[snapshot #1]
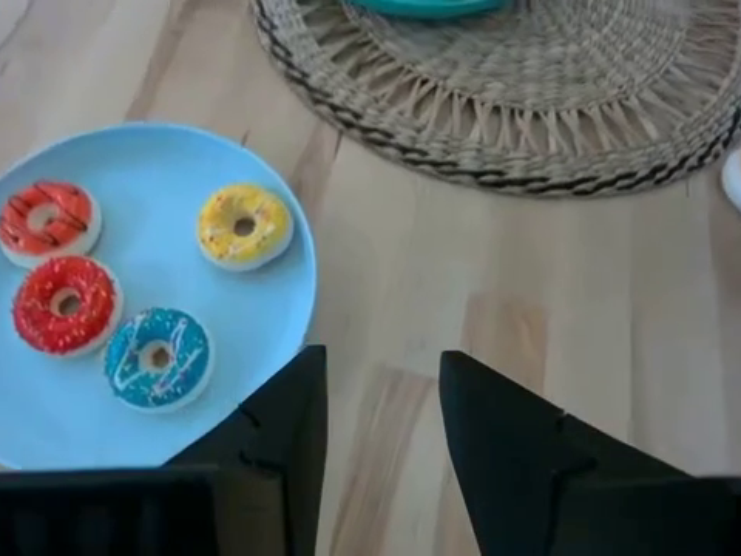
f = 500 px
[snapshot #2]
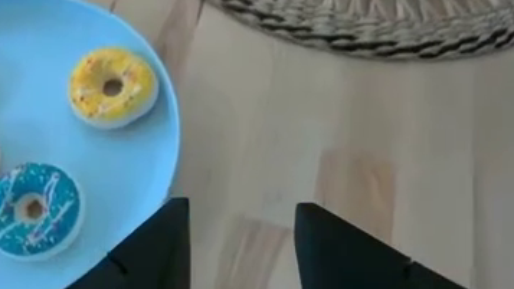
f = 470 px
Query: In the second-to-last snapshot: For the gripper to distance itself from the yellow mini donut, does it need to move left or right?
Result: right
